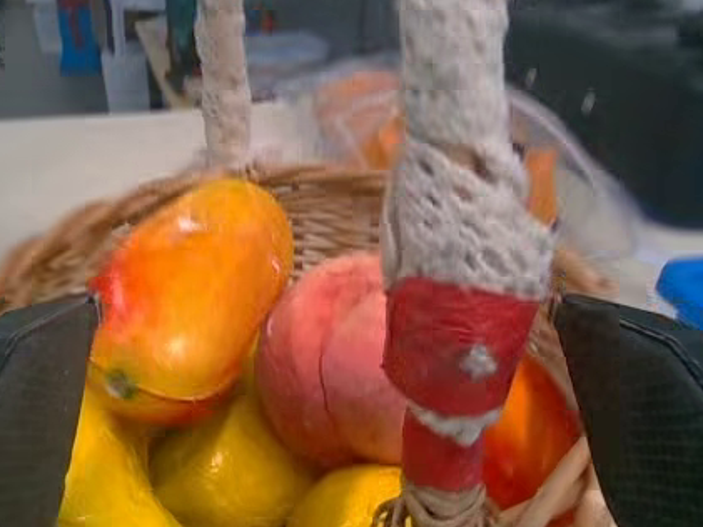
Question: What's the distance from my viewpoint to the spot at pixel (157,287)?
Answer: Its depth is about 171 millimetres.

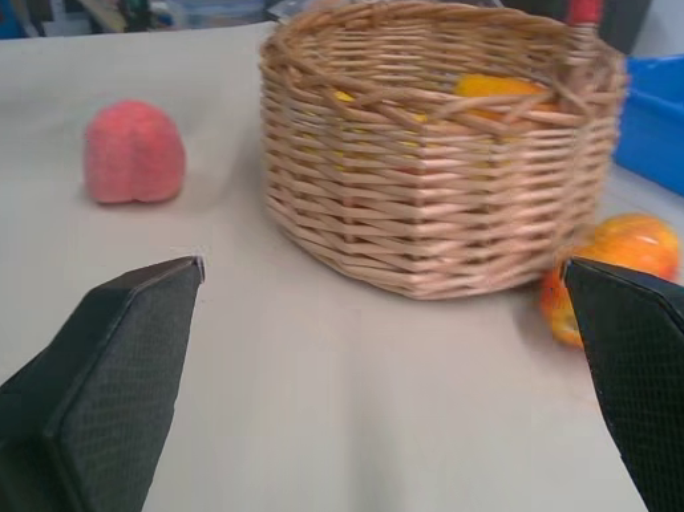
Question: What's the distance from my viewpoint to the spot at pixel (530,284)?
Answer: Its depth is about 281 millimetres.

